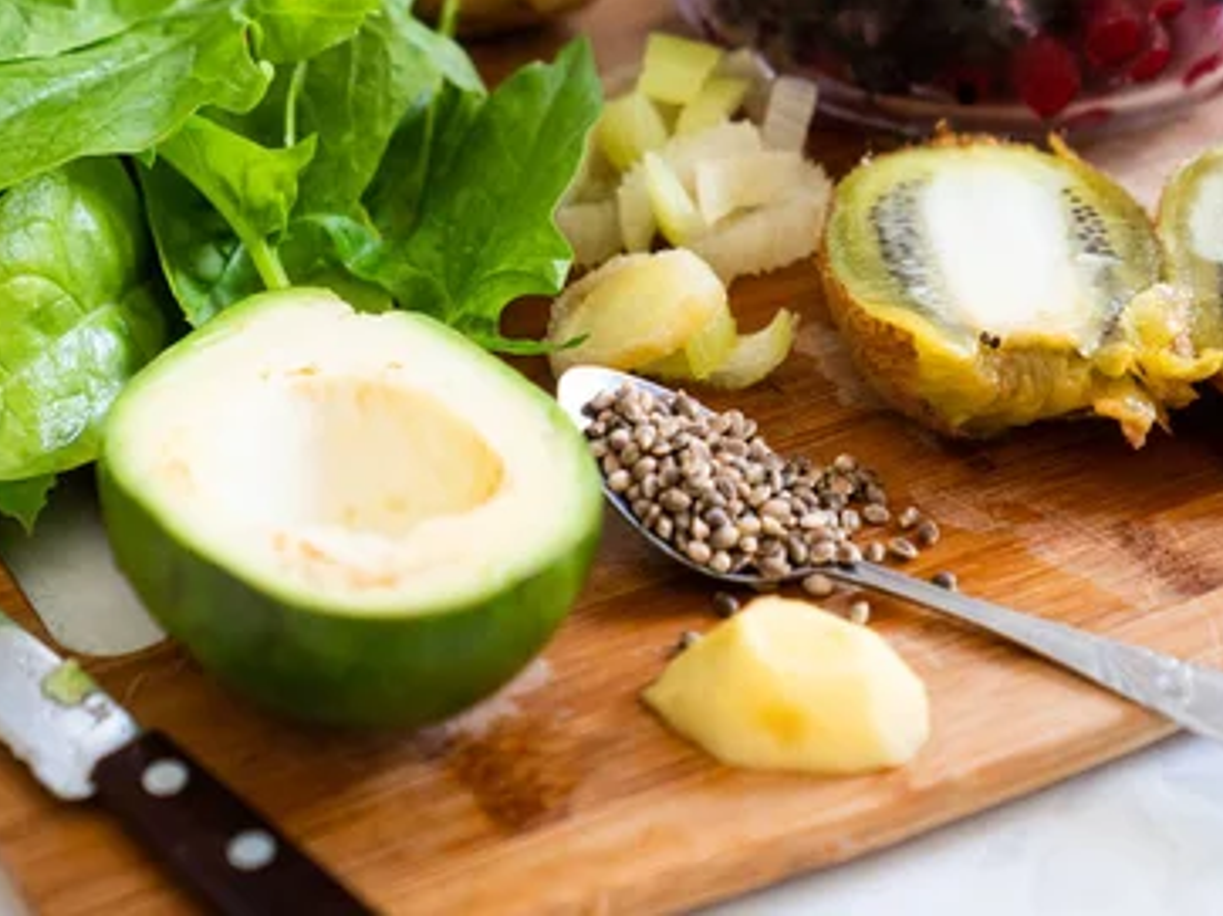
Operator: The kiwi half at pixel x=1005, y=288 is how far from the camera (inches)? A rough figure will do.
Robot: 21
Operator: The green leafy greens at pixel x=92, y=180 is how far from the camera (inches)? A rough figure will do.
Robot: 21
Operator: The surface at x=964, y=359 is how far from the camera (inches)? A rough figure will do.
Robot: 21
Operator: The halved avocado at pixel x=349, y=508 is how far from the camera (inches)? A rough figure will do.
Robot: 19
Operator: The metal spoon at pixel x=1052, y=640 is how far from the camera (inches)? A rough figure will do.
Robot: 20
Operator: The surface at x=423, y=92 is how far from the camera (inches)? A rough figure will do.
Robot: 23
